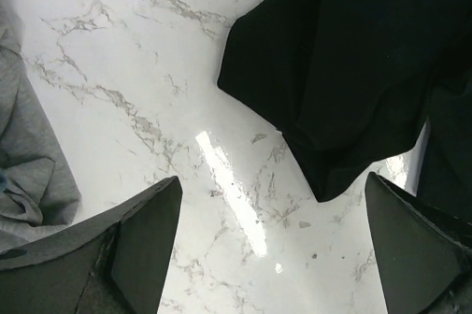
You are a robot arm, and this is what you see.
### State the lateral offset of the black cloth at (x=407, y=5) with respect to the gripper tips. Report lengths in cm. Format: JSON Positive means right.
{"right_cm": 9.6}

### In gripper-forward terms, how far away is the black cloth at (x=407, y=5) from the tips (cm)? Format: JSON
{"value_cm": 15.8}

